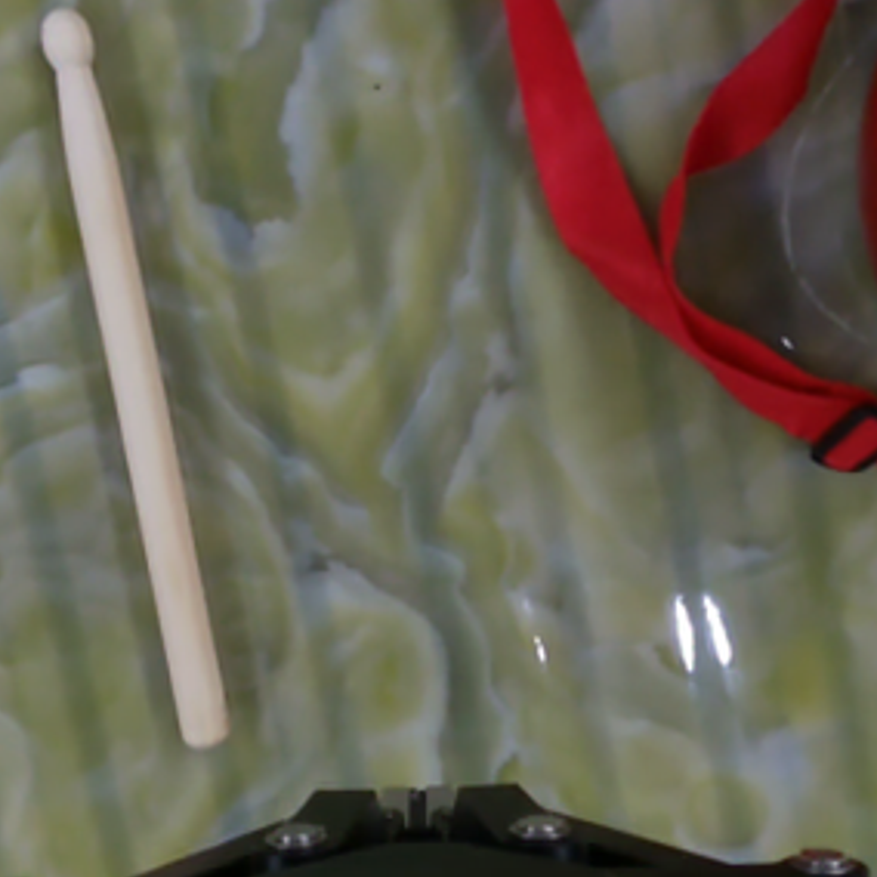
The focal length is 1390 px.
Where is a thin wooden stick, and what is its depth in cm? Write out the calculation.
Position in the image: (69, 38)
Opposite edges: (61, 10), (210, 745)
Span in the image = √((210 - 61)² + (745 - 10)²) = 750 px
True span ≈ 22.9 cm
Depth = focal length × true span / span in the image = 1390 × 22.9 / 750 = 42.4 cm
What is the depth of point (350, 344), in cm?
43.7
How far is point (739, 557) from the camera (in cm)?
44.4
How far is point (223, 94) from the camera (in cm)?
42.7
